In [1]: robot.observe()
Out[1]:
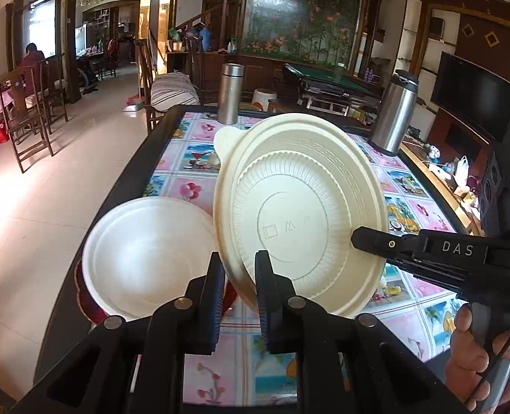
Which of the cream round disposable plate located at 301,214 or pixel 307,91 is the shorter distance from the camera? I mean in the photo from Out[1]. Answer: The cream round disposable plate located at 301,214.
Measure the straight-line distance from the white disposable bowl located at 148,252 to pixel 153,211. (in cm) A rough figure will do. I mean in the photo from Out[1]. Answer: Roughly 5 cm.
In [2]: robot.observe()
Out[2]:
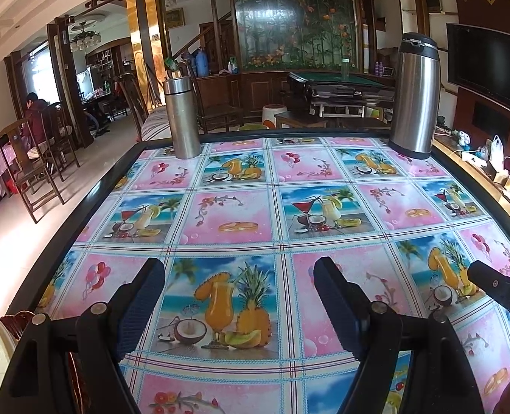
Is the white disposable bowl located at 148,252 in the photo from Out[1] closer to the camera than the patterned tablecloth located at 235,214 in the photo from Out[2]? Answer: Yes.
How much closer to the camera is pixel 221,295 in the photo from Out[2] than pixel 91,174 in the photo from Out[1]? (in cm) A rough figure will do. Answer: 130 cm.
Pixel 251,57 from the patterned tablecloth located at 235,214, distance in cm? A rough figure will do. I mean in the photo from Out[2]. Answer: Roughly 310 cm.
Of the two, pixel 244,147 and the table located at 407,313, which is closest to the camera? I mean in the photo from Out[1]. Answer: Pixel 244,147.
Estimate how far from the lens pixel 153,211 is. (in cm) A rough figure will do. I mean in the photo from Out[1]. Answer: Roughly 24 cm.
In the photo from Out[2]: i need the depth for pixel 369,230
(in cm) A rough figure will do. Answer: Roughly 29 cm.
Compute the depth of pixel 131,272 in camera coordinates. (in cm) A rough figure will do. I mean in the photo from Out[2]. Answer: Roughly 26 cm.
